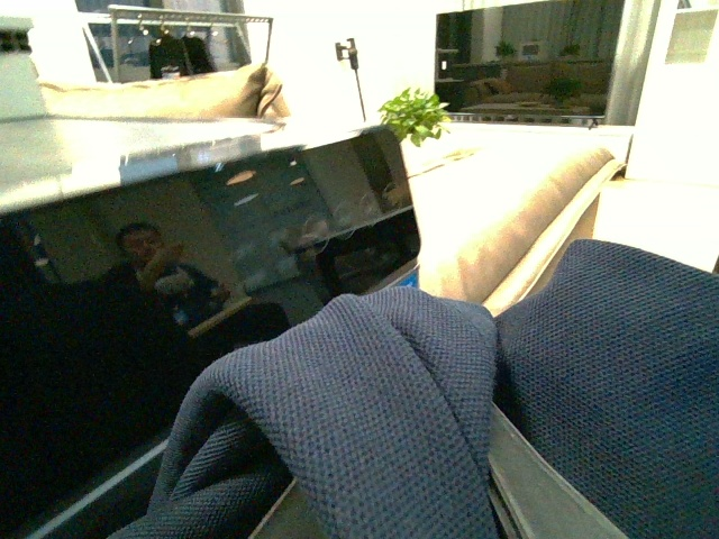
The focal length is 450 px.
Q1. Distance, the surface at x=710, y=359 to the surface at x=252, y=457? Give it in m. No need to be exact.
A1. I'd say 0.08 m.

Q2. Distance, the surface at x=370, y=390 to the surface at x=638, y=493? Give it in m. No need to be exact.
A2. I'd say 0.05 m.

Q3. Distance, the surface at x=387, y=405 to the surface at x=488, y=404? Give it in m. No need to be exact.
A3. I'd say 0.02 m.

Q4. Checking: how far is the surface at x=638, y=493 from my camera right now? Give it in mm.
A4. 76 mm or so.

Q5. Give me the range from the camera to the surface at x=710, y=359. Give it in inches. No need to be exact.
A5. I'd say 3 in.

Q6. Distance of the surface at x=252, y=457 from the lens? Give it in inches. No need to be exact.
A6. The camera is 3 in from the surface at x=252, y=457.

